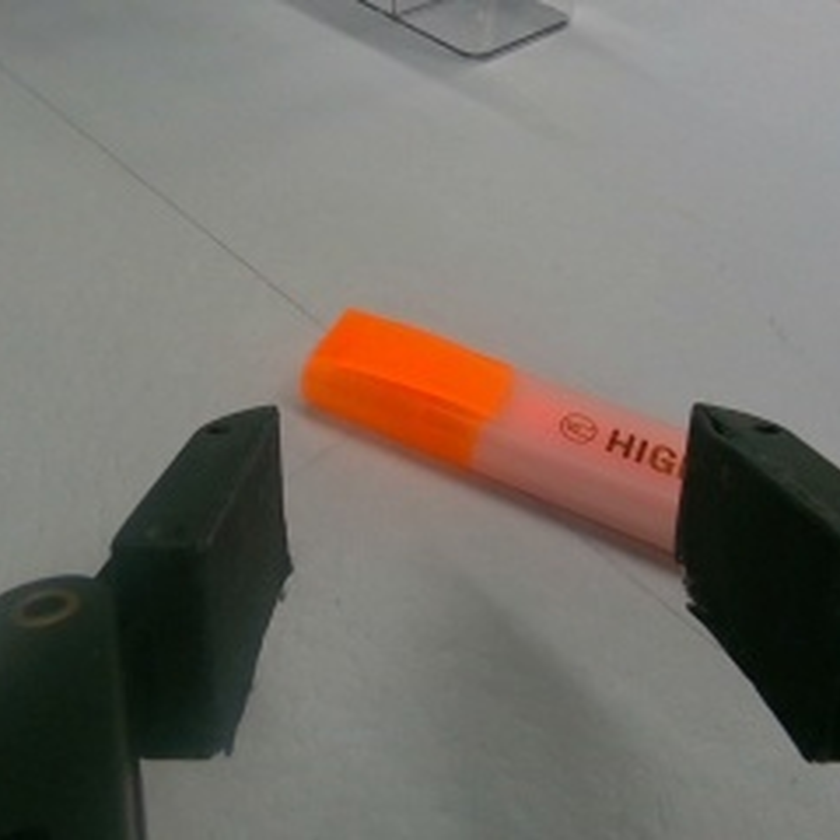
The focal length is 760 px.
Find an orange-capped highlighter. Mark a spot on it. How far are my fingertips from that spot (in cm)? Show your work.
Where the fingertips would meet: pixel (475, 463), depth: about 11.2 cm
Orange-capped highlighter: pixel (568, 446), depth: about 14.7 cm
Ahead = object depth - fingertip depth = 14.7 - 11.2 = 3.5 cm
Right of the fingertips: about 2.1 cm
Down from the fingertips: about -0.1 cm
Total distance = sqrt(ahead^2 + right^2 + down^2) = sqrt(3.5^2 + 2.1^2 + (-0.1)^2) = 4.1 cm
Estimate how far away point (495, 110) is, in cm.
25.3
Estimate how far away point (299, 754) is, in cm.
12.2
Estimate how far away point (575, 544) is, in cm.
15.0
